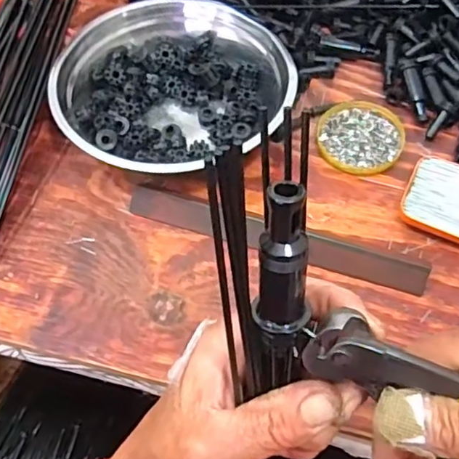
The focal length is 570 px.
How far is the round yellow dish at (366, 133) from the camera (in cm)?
56.1
